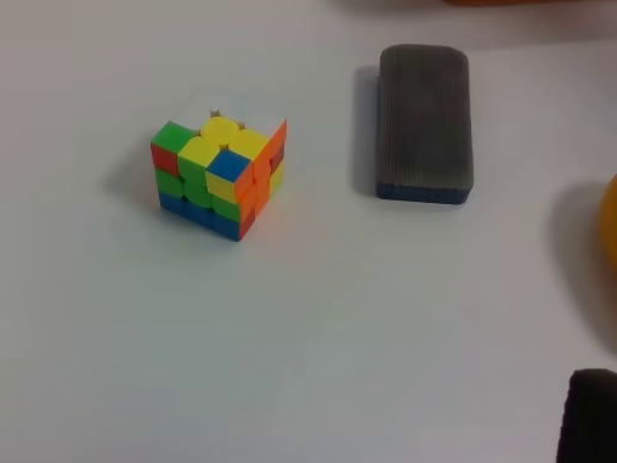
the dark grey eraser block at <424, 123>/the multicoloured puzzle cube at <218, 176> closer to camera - The multicoloured puzzle cube
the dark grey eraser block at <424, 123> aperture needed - 0.039 m
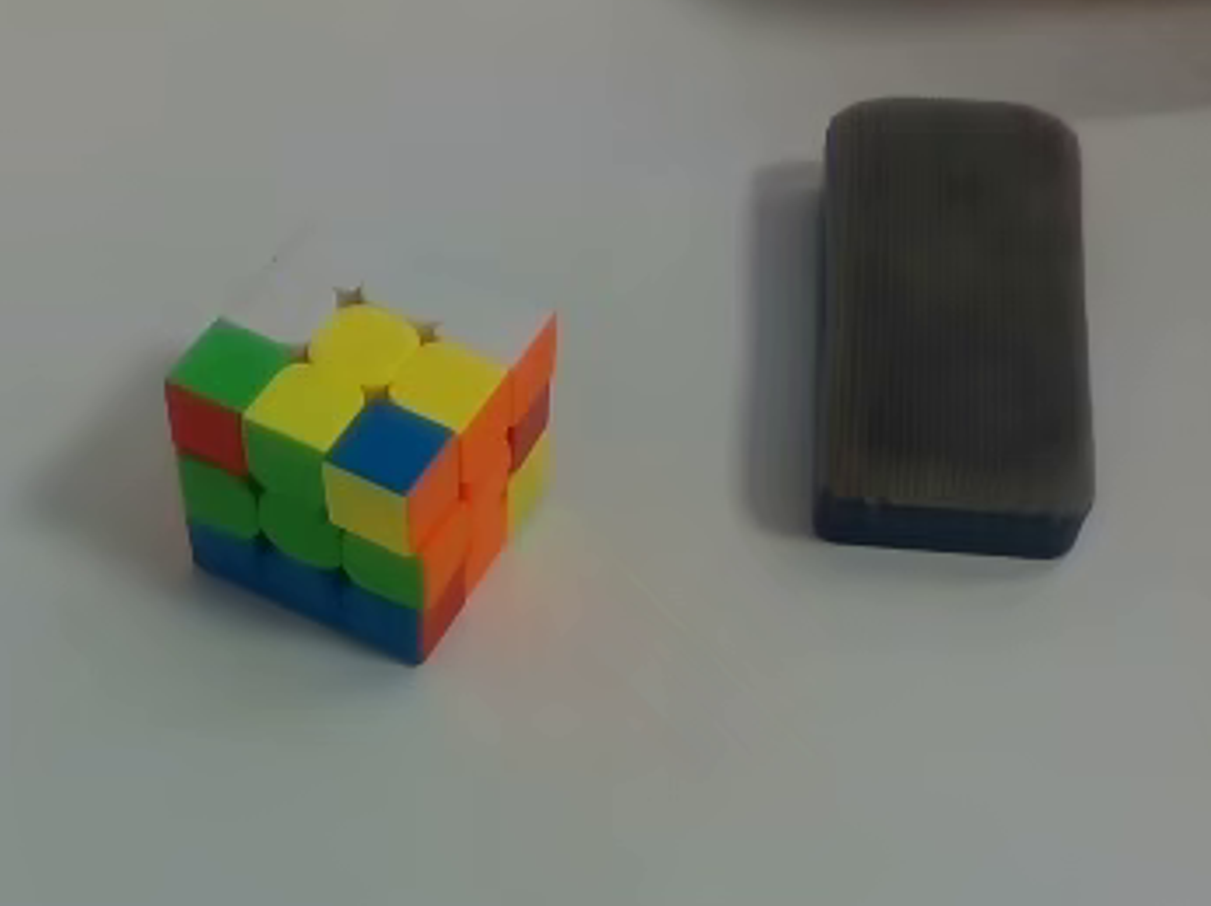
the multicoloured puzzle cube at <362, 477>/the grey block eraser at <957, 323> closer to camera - The multicoloured puzzle cube
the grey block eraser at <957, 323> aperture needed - 0.048 m
